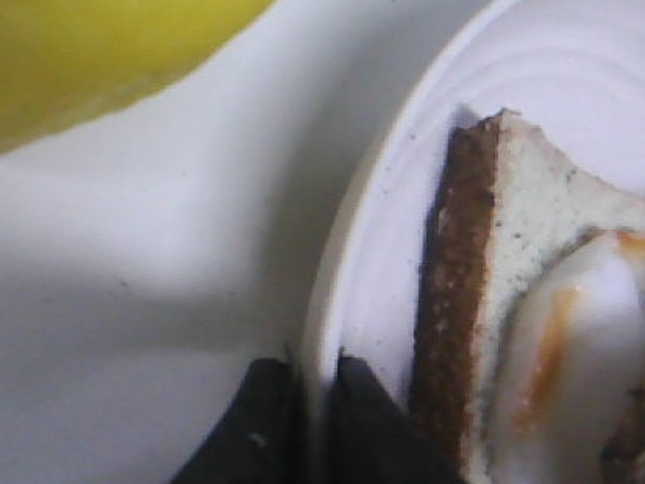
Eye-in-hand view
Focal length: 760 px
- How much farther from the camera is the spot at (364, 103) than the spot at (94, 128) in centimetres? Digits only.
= 5.2
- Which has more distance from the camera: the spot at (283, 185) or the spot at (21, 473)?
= spot at (283, 185)
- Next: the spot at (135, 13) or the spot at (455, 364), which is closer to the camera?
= spot at (135, 13)
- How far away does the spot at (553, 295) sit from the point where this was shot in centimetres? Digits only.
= 15.9
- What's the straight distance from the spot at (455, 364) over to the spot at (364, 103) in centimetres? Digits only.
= 6.8
